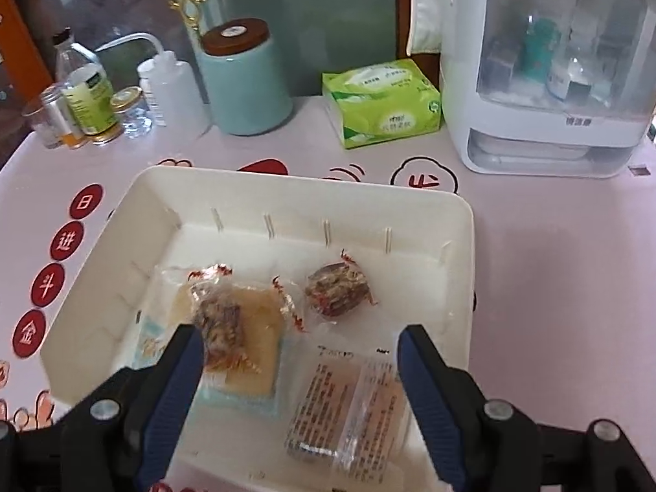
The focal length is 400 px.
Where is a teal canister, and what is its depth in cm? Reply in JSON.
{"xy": [244, 77], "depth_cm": 45.5}
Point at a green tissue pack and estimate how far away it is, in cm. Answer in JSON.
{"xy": [384, 99], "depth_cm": 43.8}
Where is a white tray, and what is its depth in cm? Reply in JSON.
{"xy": [85, 301], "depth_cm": 31.2}
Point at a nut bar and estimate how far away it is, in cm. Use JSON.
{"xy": [222, 321], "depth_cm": 30.2}
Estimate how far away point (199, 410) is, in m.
0.303
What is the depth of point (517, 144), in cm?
38.1
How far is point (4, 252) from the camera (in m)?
0.463
